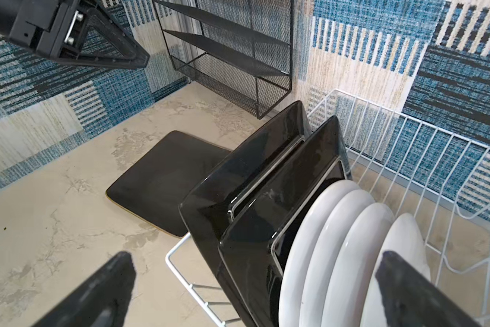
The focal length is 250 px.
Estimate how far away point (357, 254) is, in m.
0.239
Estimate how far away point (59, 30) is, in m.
0.223
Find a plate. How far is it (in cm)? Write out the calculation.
Pixel: (353, 269)
Endpoints: (332, 272), (368, 283)
Size in pixels = sqrt((368 - 332)^2 + (283 - 272)^2) = 38 px
True size ≈ 3.3 cm
Depth = focal length * true size / size in pixels = 250 * 3.3 / 38 = 21.7 cm
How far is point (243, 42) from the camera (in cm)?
65.6
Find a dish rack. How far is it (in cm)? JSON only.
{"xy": [465, 180], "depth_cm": 46.9}
